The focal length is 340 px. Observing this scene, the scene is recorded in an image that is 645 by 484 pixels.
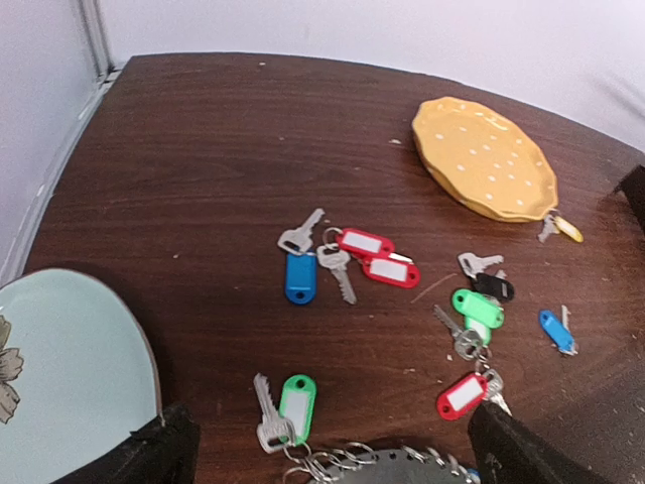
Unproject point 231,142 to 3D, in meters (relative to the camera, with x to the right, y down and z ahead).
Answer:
(-0.102, -0.110, 0.321)

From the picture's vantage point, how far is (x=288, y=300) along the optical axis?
0.250m

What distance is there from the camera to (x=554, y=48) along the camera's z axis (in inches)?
15.99

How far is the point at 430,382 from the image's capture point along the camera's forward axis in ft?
0.775

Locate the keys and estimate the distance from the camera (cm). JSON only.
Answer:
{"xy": [348, 257], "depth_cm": 27.5}

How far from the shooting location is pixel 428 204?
1.064ft

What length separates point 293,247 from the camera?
0.897 ft

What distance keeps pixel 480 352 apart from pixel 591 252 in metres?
0.238

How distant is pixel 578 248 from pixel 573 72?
13.91 inches

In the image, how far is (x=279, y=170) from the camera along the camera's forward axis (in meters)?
0.312

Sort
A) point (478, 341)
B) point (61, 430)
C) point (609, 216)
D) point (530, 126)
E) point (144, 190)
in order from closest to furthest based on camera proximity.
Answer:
point (61, 430) → point (478, 341) → point (144, 190) → point (609, 216) → point (530, 126)

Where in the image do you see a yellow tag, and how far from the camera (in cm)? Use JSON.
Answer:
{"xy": [566, 230], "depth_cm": 34.4}

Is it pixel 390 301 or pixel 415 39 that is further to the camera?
pixel 415 39

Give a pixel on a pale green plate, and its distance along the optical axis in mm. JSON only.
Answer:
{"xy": [71, 353], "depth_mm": 187}

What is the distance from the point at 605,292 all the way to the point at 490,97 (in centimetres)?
34.9

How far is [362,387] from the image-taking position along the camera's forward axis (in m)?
0.227

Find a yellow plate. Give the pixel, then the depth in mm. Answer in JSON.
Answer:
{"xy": [484, 156], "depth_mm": 367}

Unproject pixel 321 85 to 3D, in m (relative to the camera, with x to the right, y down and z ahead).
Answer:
(-0.013, -0.212, 0.396)

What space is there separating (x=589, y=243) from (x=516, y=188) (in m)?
0.132

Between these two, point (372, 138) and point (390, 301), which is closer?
point (390, 301)

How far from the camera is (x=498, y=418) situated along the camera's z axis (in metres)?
0.077
